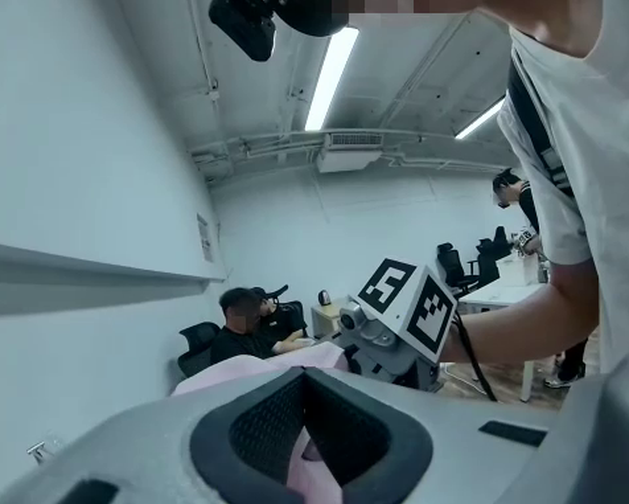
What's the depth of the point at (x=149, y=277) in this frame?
Maybe 103.6 cm.
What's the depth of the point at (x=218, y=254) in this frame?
Maybe 252.2 cm.
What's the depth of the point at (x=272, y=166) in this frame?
Maybe 304.9 cm.
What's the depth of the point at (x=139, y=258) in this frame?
Maybe 78.2 cm.
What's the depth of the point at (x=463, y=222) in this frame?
Maybe 384.3 cm.
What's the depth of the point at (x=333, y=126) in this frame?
Maybe 279.8 cm.
